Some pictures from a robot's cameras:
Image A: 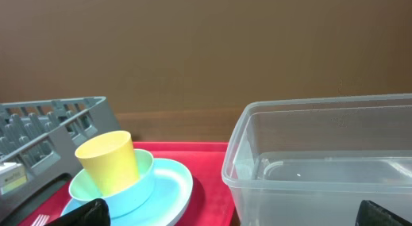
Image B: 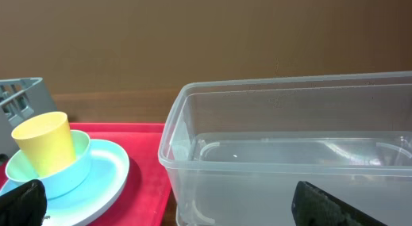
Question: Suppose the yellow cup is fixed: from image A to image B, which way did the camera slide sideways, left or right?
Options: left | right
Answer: right

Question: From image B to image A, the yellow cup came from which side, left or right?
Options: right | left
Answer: left

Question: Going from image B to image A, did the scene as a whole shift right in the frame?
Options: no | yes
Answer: yes

